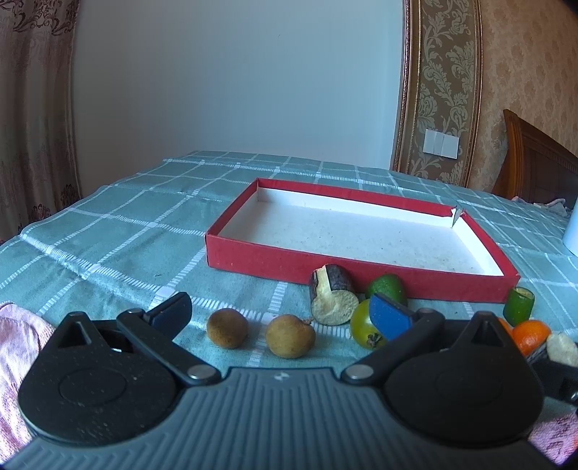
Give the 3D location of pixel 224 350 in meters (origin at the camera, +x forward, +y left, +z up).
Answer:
(0.161, 0.037, -0.079)

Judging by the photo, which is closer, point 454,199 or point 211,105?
point 454,199

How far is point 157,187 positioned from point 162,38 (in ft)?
2.29

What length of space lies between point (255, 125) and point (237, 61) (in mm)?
243

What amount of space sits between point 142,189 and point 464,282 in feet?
1.57

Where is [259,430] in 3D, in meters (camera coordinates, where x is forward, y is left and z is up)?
(0.042, 0.004, -0.039)

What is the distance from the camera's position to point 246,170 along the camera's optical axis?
57.6 centimetres

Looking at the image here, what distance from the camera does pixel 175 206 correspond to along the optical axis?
371 millimetres

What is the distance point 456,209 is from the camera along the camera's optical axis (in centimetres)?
35.7

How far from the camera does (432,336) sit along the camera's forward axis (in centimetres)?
7.7

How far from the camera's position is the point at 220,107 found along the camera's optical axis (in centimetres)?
84.9

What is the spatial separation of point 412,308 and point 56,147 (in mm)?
1183

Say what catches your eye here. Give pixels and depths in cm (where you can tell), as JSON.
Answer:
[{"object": "pink cloth", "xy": [18, 344]}, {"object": "avocado", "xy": [387, 287]}, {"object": "red box", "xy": [275, 262], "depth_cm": 22.1}, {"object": "green round fruit", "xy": [363, 327], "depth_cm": 16.2}, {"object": "dark cut chunk", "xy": [332, 298], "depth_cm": 18.1}]

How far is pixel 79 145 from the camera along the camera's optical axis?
2.693 feet

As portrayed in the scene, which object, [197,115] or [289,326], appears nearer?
[289,326]

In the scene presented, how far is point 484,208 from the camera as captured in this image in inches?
19.55

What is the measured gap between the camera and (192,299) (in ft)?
0.67

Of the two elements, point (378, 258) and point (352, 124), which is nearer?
point (378, 258)
